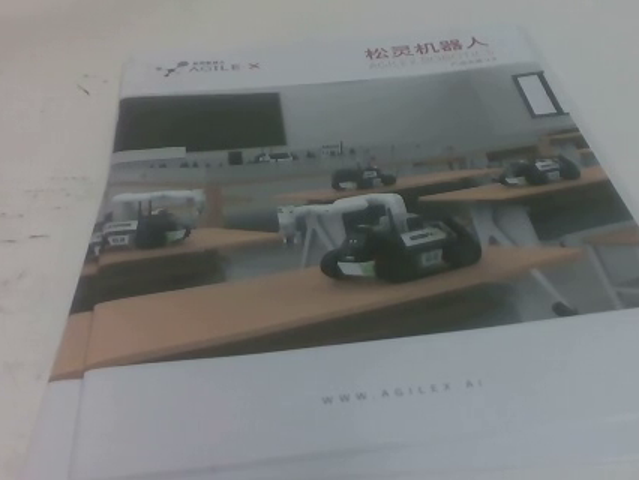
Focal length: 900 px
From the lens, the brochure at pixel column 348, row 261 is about 13.7 inches away.
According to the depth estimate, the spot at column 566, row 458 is 10.6 inches from the camera.
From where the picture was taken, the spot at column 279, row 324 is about 12.7 inches away.
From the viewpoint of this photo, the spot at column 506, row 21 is 19.8 inches away.
